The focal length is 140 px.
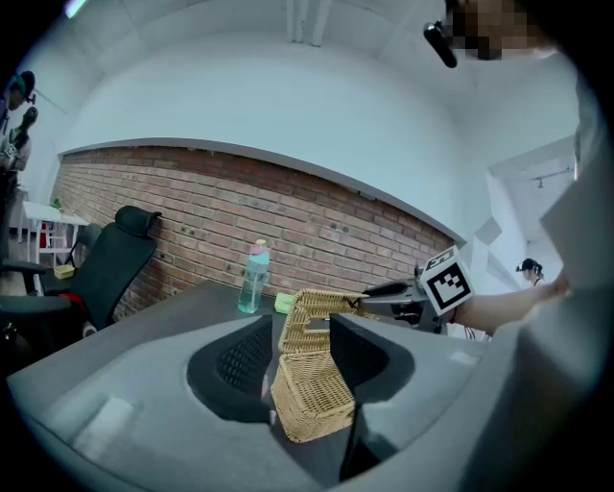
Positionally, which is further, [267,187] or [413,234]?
[413,234]

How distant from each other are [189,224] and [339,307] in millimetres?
837

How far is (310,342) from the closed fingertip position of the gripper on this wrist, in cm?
17.9

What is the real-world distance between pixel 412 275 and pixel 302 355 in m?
0.978

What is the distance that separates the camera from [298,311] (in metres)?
0.218

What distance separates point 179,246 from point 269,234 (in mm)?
513

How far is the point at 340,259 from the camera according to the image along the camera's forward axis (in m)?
0.783

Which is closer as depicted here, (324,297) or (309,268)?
(324,297)

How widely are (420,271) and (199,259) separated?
89.6 centimetres

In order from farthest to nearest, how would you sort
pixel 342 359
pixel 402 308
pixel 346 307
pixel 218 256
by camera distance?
pixel 218 256 → pixel 346 307 → pixel 402 308 → pixel 342 359

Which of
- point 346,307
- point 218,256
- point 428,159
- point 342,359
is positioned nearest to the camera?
point 342,359

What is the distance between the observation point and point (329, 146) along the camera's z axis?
63.6 cm

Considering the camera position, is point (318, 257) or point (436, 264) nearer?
point (436, 264)

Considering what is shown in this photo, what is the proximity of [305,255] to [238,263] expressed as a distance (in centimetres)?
35.2

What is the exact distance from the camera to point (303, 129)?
617 mm

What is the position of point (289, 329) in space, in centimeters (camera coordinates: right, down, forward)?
(-2.7, 13.9, 21.7)

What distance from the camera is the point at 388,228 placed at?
2.733ft

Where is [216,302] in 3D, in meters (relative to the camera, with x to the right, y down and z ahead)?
(-0.343, 0.222, 0.481)

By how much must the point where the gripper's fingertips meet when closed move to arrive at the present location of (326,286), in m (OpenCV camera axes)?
(0.106, 0.179, 0.659)

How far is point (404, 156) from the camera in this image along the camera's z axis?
707 millimetres

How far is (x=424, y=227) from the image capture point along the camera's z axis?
0.886 meters

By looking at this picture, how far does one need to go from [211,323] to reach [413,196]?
3.642 ft

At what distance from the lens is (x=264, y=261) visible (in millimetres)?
509

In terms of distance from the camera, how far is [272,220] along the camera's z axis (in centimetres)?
73.1

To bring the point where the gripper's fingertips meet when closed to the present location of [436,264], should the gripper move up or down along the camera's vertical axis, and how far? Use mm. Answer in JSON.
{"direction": "up", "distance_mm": 22}

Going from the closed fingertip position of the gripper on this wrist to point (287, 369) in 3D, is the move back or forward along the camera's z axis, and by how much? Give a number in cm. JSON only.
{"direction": "forward", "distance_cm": 7.7}

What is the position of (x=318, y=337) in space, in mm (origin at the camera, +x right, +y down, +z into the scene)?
(24, 173, 240)
